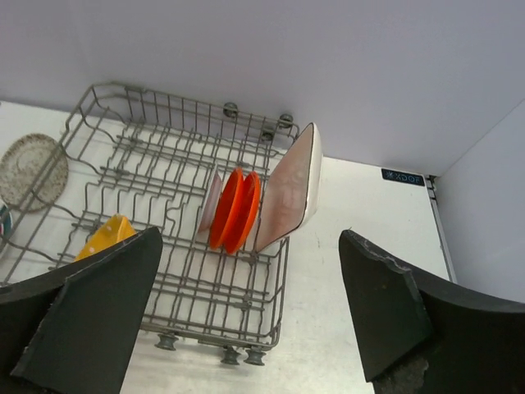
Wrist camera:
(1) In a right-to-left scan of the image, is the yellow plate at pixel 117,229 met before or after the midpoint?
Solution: after
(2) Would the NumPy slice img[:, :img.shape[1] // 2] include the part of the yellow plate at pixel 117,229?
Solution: yes
